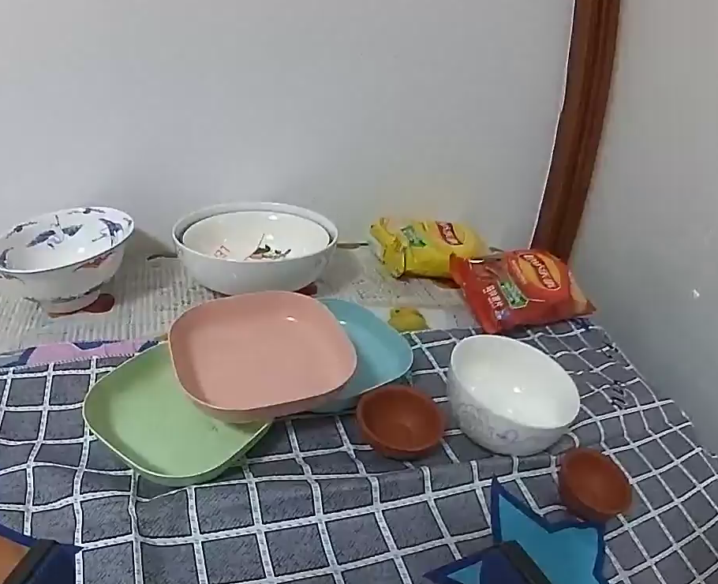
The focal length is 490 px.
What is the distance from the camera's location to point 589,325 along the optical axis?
24.74 inches

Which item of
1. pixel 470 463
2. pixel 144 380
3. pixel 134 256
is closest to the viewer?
pixel 470 463

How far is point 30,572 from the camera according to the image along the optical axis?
2.53 inches

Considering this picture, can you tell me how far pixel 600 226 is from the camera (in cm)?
76.6

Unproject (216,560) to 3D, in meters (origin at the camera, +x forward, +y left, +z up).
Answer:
(0.264, 0.088, -0.169)

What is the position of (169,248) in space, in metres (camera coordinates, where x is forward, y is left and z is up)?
(0.646, 0.261, 0.069)

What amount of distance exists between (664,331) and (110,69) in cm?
84.3

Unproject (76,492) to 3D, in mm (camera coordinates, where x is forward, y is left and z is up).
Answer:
(272, 194, -131)

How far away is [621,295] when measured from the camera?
730mm

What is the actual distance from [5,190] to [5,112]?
0.110 metres

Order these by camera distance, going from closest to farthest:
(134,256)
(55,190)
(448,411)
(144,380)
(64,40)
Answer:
(144,380) → (448,411) → (64,40) → (55,190) → (134,256)

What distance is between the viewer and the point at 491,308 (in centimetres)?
54.9

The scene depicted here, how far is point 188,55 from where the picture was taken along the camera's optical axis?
1.794 ft

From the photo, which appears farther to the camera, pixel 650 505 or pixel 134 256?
pixel 134 256

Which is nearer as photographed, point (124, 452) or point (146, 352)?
point (124, 452)

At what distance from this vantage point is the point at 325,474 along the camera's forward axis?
334 millimetres

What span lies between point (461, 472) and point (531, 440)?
6.2 cm

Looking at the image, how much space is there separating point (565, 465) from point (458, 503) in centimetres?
10.0

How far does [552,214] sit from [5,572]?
0.898 meters

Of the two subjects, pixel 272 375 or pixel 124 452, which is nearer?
pixel 124 452

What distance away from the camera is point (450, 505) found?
1.096 feet

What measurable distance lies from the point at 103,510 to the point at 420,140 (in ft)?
2.107

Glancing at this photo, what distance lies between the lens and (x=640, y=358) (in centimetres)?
69.0
